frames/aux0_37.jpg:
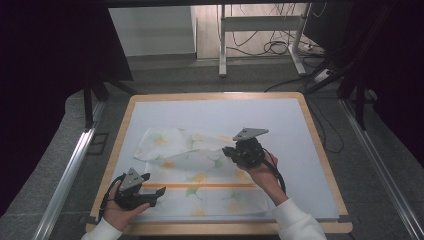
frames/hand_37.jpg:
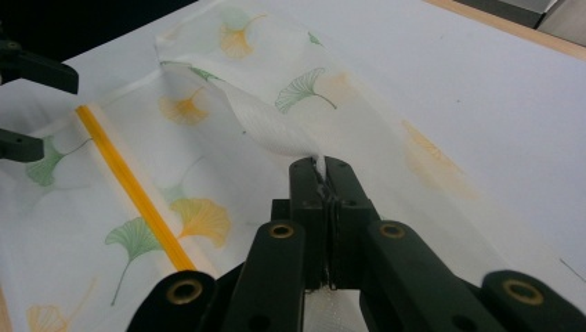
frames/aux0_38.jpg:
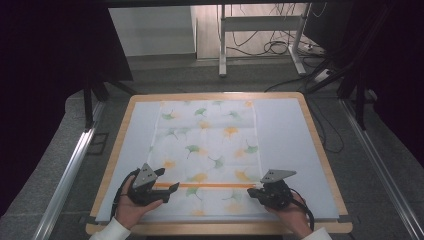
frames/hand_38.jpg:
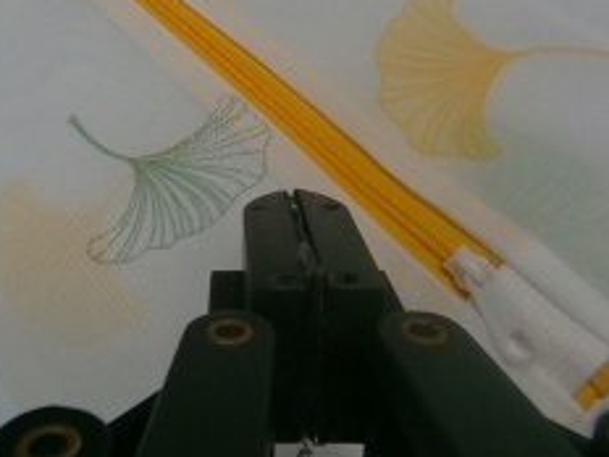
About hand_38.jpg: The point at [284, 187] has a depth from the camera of 13.7 cm.
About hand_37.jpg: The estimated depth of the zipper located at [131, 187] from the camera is 24.2 cm.
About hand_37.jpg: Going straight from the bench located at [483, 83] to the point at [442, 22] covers 10.6 cm.
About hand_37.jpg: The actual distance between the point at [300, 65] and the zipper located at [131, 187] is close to 19.9 cm.
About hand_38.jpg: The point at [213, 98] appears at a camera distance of 15.1 cm.
